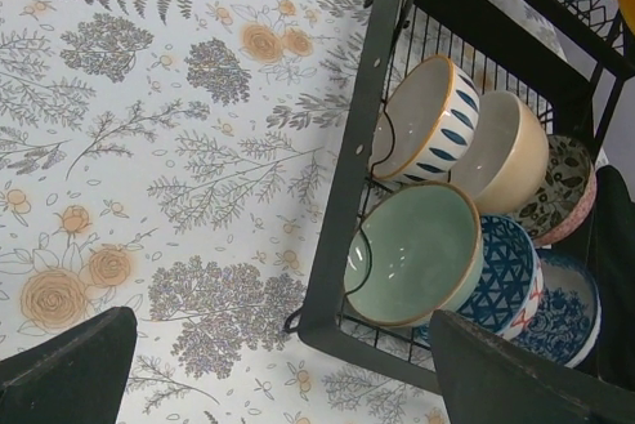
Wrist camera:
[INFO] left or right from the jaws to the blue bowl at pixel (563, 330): right
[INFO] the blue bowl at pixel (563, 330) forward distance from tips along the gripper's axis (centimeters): 14.5
